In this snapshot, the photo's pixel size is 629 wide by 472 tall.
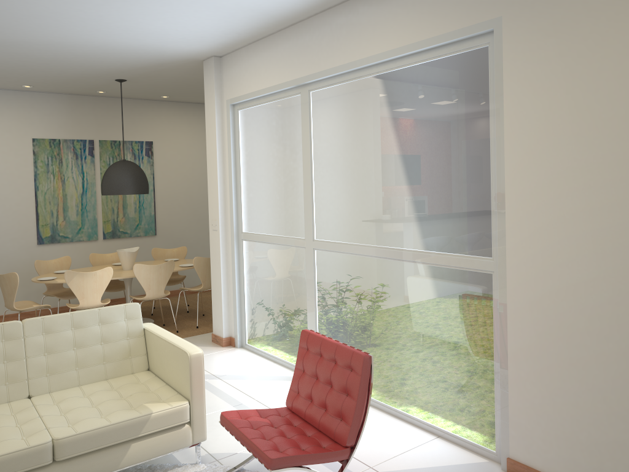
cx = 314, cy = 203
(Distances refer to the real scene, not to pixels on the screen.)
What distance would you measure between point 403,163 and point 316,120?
1.11 m

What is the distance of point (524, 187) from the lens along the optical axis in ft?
10.1

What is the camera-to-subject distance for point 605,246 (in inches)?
108

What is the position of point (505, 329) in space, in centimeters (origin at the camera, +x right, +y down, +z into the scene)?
(114, 75, 323)

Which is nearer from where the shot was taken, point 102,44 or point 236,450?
point 236,450

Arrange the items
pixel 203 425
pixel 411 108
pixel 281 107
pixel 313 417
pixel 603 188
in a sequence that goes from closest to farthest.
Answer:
pixel 603 188
pixel 313 417
pixel 203 425
pixel 411 108
pixel 281 107

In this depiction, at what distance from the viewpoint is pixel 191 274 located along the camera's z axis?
9117 millimetres

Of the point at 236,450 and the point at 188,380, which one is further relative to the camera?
the point at 236,450

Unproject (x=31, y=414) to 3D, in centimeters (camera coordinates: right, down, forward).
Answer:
(-169, 125, 323)

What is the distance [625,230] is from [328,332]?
2.68 meters

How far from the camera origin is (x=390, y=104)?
401cm

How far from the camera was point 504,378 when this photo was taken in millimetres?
3253

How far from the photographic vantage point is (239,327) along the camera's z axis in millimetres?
5952

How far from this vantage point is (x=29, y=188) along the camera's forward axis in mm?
7653

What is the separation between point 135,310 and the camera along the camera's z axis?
4013mm

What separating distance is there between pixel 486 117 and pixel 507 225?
68cm

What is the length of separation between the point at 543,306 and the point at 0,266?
712cm

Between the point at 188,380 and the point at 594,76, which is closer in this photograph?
the point at 594,76

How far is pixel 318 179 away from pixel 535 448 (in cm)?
261

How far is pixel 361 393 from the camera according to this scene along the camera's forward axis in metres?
2.99

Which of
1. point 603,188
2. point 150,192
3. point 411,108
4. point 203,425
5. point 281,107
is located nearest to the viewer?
point 603,188

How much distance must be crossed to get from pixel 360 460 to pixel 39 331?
227 centimetres

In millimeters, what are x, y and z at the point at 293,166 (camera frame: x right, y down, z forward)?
(-197, -349, 5050)
